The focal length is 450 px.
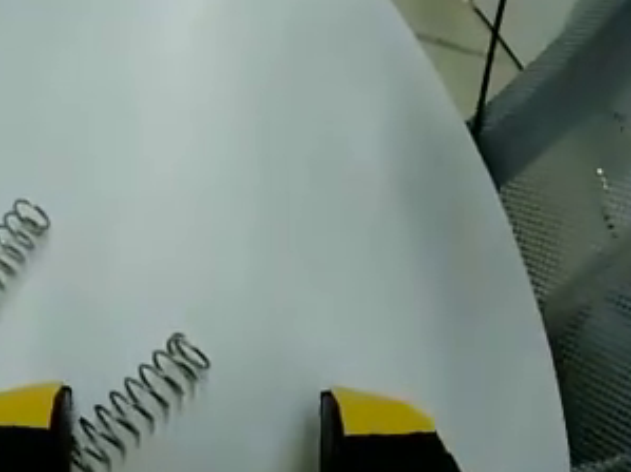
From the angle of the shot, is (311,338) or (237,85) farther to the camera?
(237,85)

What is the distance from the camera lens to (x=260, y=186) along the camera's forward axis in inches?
7.22

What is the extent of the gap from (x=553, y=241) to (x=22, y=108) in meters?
0.29

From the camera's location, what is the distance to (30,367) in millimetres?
114

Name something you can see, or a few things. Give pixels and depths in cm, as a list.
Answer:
- worktop (237, 43): 23.5 cm

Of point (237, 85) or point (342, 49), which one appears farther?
point (342, 49)

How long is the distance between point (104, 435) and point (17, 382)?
3.2cm

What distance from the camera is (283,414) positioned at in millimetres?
137

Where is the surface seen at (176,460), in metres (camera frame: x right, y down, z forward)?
(-0.037, 0.069, 0.118)

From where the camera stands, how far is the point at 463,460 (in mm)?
148

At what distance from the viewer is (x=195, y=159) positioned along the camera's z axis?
18.0 centimetres

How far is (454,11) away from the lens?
2347mm

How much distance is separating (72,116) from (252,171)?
84 millimetres

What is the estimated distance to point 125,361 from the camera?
128 mm

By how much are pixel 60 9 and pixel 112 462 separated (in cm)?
24.6

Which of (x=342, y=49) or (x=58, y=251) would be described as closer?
(x=58, y=251)

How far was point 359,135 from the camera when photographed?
222 millimetres

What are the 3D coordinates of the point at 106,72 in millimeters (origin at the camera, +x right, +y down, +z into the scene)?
(-100, -81, 191)
